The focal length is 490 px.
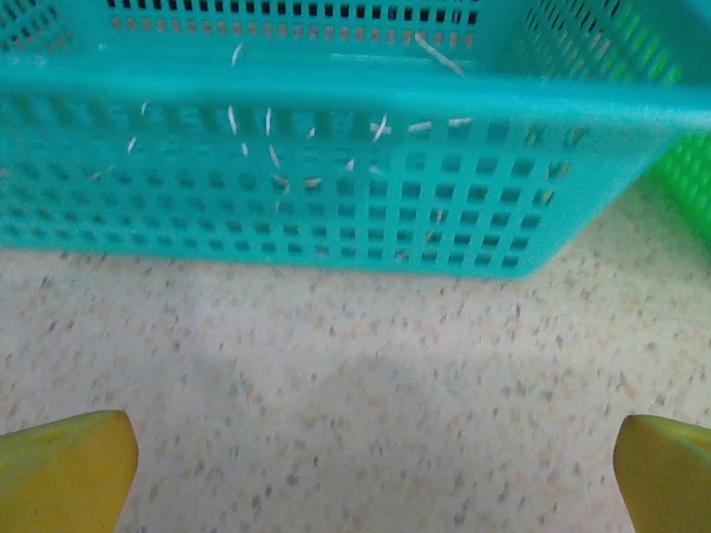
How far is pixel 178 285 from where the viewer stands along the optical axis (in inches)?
8.15

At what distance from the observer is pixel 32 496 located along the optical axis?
69 millimetres

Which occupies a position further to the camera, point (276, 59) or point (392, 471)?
point (276, 59)

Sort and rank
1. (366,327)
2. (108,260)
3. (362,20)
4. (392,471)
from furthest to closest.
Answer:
(362,20) > (108,260) > (366,327) > (392,471)

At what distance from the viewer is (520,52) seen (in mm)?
281

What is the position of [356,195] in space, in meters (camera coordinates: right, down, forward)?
(0.000, -0.023, 0.156)

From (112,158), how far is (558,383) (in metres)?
0.170

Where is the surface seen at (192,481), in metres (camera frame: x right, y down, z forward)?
(-0.052, 0.068, 0.154)

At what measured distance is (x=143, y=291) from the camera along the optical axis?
0.204 metres

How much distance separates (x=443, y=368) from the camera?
18.1 centimetres

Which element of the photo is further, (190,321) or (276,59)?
(276,59)

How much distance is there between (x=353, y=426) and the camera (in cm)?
16.6

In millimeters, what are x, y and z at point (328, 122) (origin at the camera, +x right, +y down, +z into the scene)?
(-7, -37, 125)

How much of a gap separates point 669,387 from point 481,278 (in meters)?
0.081

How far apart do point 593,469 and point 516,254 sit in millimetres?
78

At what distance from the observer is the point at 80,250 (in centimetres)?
21.4

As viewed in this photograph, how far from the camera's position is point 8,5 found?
281 millimetres

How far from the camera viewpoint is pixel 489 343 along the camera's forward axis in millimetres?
188

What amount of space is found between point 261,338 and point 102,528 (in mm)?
105

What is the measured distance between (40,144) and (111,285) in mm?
79

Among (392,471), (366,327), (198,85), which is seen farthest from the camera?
(366,327)

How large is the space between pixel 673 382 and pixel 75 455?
192 millimetres

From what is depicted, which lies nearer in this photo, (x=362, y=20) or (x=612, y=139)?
(x=612, y=139)
